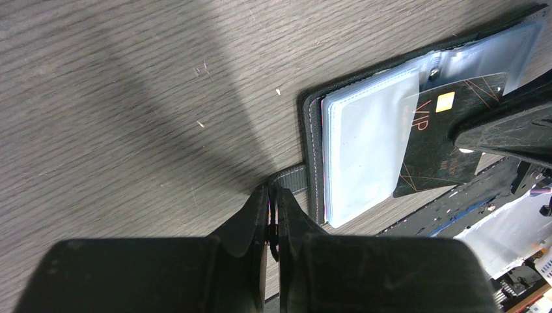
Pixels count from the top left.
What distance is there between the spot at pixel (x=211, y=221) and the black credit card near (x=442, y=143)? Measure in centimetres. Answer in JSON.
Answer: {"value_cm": 14.4}
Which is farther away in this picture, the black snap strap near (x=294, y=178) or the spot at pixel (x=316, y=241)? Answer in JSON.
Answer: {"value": "black snap strap near (x=294, y=178)"}
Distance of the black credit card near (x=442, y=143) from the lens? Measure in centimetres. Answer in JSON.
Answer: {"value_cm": 17.0}
